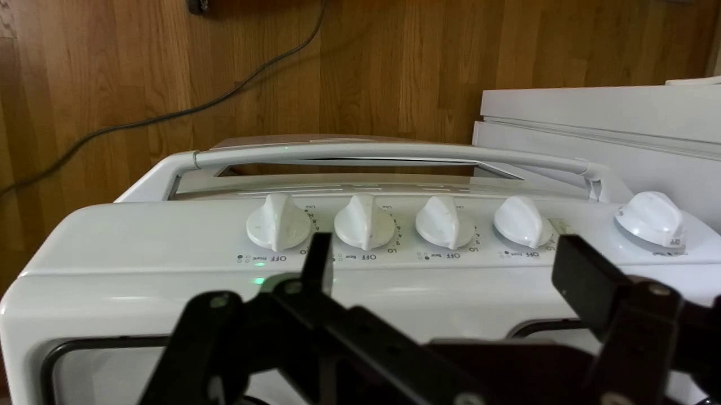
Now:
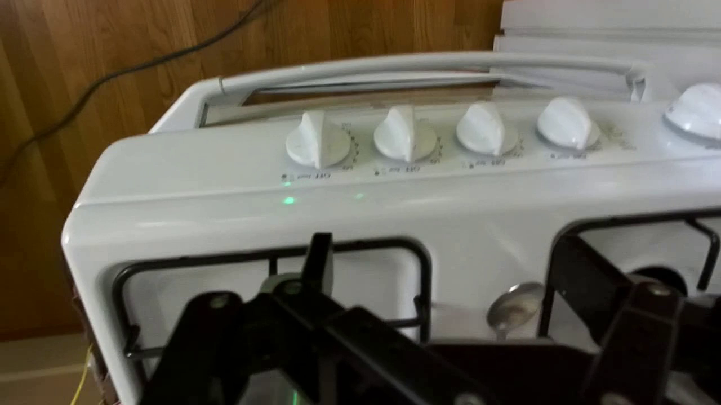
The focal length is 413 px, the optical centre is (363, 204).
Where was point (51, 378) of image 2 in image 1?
out of view
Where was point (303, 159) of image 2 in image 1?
[261, 241]
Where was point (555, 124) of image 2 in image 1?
[510, 221]
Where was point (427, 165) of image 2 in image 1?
[384, 254]
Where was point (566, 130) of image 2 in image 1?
[520, 228]
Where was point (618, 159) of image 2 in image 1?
hidden
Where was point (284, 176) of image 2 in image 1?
[240, 257]
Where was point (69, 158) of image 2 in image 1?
[46, 207]
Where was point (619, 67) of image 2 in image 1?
[577, 168]
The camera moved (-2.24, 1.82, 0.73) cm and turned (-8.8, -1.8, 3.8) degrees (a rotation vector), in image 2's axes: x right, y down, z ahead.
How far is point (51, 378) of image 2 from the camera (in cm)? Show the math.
Match in image 1: out of view, so can't triangulate
Depth ≈ 114.5 cm
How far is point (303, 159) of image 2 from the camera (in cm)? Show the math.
Match in image 1: (261, 241)
Lens distortion: small
Corrected for the turn = (261, 241) rotated by (8.8, 1.8, -3.8) degrees = (276, 184)
Disparity in x = 276 − 303 = -27 px
Pixels from centre = 276 − 363 = -87 px
Depth = (focal length × move right − pixels from centre × move ahead) / disparity = (413 × (-2.24) − (-87) × 0.73) / (-27) = (-925.12 − (-63.51)) / (-27) = -861.61 / (-27) = 31.9 cm
